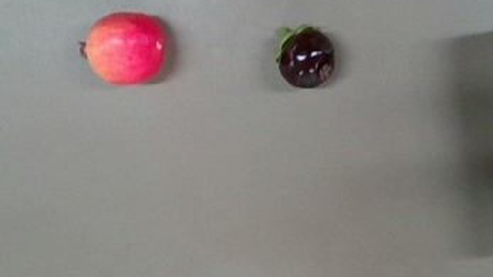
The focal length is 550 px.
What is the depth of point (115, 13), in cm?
60.8
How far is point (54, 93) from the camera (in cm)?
62.6
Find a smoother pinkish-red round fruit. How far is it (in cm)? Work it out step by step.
Pixel: (122, 47)
Edges: (81, 47), (164, 47)
Size in pixels = 164 - 81 = 83 px
Actual size: about 8.3 cm
Distance from the camera = focal length * actual size / size in pixels = 550 * 8.3 / 83 = 55.0 cm
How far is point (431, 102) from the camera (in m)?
0.606
